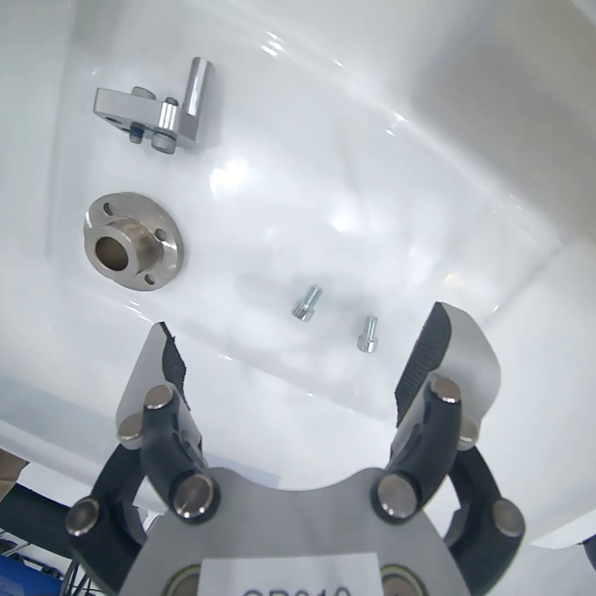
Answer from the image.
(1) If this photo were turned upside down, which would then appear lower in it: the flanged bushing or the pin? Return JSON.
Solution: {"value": "the pin"}
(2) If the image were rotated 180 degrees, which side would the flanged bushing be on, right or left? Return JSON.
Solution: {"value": "right"}
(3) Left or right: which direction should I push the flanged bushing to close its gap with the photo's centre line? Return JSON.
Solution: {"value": "right"}
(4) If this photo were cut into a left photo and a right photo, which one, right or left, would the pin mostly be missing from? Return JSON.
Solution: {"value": "right"}
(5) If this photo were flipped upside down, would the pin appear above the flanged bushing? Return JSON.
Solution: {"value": "no"}
